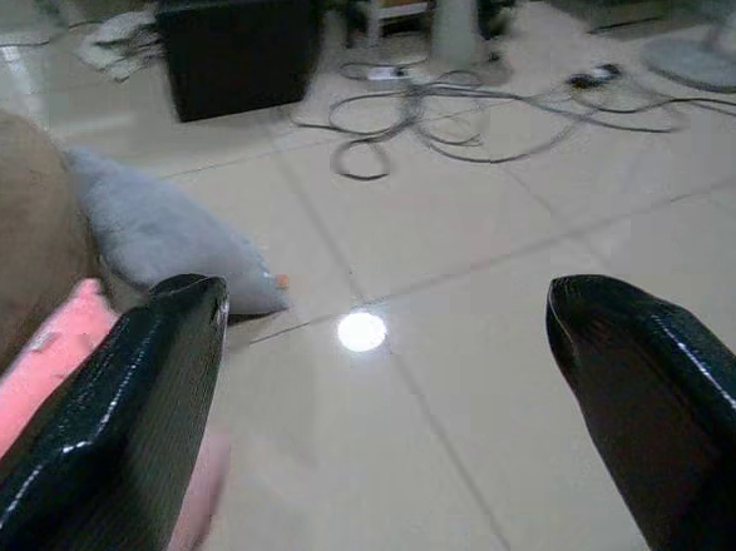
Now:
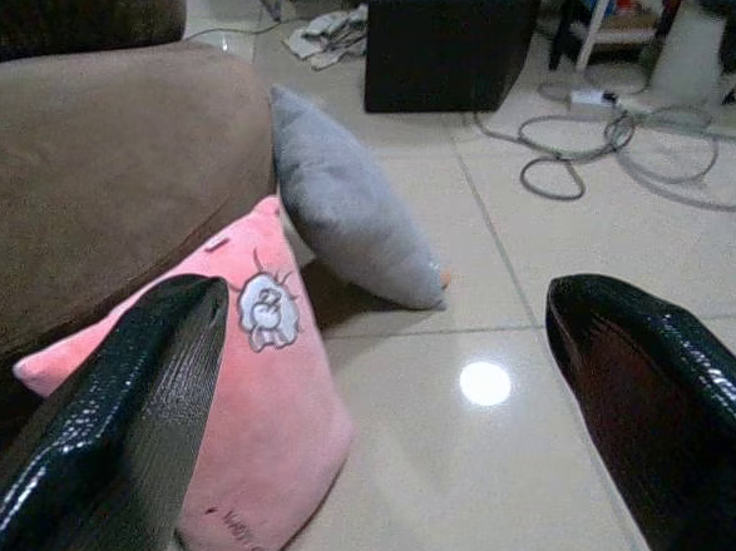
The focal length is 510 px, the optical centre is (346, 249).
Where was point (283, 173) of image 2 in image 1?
[99, 237]
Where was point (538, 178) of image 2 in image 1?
[351, 162]
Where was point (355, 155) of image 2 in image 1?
[167, 205]
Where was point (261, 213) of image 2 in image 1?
[82, 298]
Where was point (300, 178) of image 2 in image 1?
[115, 243]
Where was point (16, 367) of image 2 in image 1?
out of view
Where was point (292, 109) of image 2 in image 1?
[93, 170]
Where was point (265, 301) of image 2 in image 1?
hidden
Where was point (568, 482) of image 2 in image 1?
[407, 428]
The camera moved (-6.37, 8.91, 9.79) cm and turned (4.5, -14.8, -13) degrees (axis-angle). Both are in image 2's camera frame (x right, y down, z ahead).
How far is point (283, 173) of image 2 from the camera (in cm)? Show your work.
Same point in image 1: (99, 237)
Lens distortion: small
Without the rotation = (99, 237) rotated by (-4.5, 14.8, 13) degrees = (250, 240)
Parallax in y = 240 - 173 = 67 px
Pixels from centre = 240 - 249 = -9 px
Depth = (focal length * move down - pixels from centre * move ahead) / parallax = (510 * 8.91 - (-9) * 9.79) / 67 = (4544.1 - (-88.11)) / 67 = 4632.21 / 67 = 69.1 cm
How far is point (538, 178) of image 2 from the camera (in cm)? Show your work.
Same point in image 1: (351, 162)
Lens distortion: small
Without the rotation = (351, 162) rotated by (-4.5, 14.8, 13) degrees = (500, 219)
Parallax in y = 219 - 178 = 41 px
Pixels from centre = 219 - 249 = -30 px
Depth = (focal length * move down - pixels from centre * move ahead) / parallax = (510 * 8.91 - (-30) * 9.79) / 41 = (4544.1 - (-293.7)) / 41 = 4837.8 / 41 = 118.0 cm
